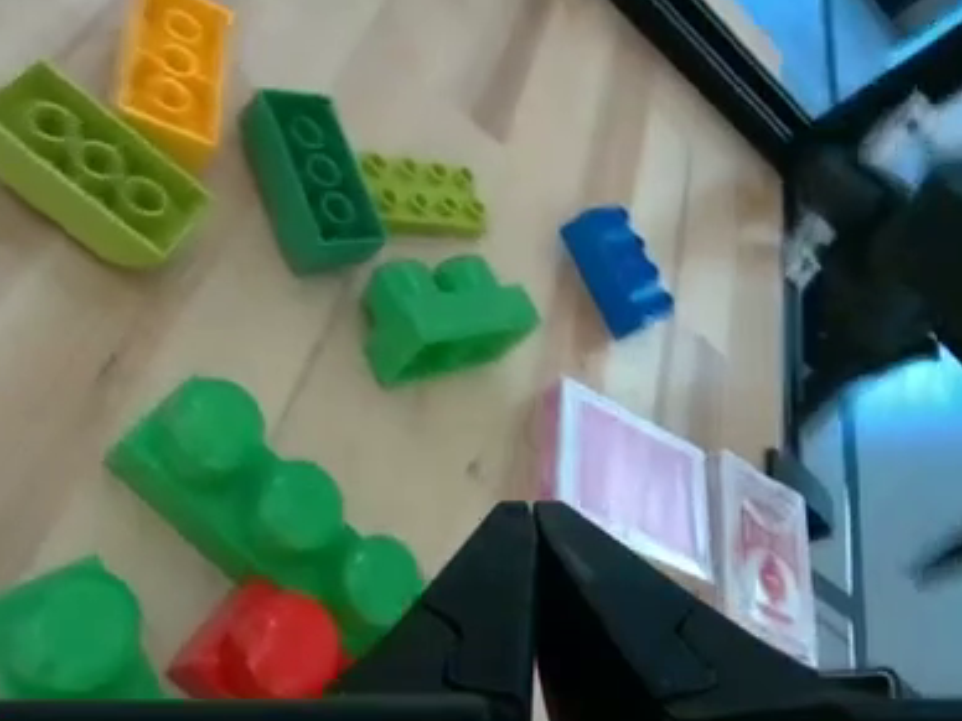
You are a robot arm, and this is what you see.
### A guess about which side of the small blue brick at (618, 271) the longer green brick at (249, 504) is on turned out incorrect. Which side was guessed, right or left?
Right.

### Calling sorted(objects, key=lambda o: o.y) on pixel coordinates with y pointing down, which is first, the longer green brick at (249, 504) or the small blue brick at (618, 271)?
The small blue brick.

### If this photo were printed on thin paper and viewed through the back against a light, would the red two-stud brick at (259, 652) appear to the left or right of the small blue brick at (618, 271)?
Right.

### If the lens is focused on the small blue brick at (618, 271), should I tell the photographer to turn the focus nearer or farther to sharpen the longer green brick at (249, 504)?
Nearer.

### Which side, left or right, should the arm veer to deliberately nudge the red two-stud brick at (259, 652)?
Left.

